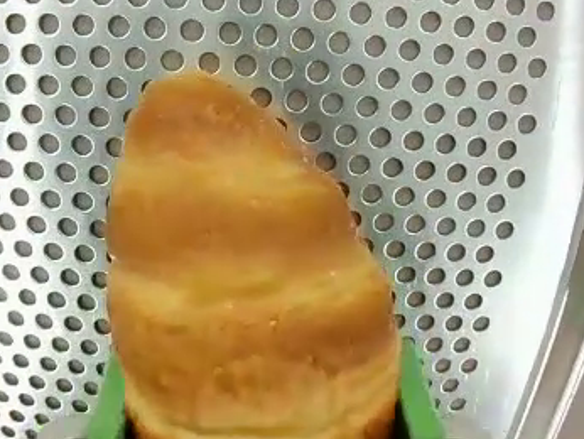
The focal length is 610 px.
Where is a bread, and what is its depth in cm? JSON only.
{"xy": [254, 328], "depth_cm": 10.1}
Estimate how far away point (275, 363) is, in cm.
10.2
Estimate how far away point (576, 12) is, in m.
0.13
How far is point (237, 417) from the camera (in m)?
0.10
